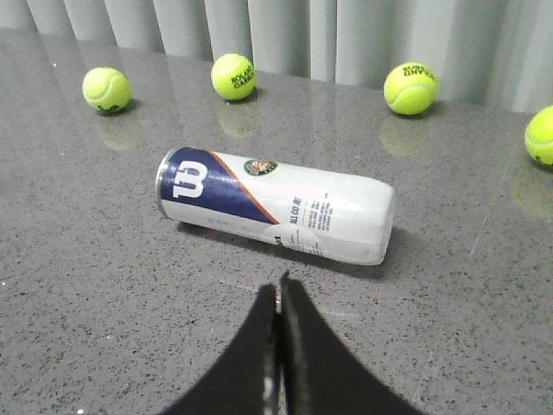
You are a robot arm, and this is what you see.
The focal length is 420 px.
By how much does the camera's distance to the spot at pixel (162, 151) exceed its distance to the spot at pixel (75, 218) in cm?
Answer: 10.6
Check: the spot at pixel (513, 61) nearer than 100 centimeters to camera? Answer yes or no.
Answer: Yes.
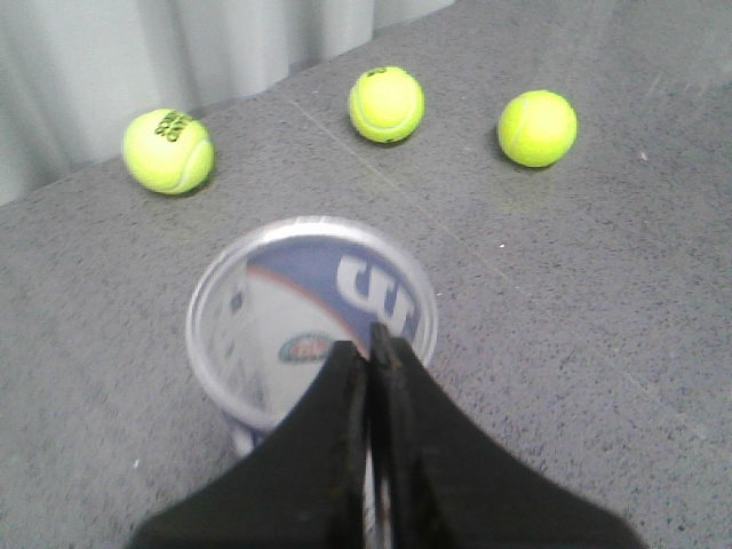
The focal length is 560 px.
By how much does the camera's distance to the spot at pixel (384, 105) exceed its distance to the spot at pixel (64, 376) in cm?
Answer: 12.1
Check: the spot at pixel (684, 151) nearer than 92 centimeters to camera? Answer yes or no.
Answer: Yes.
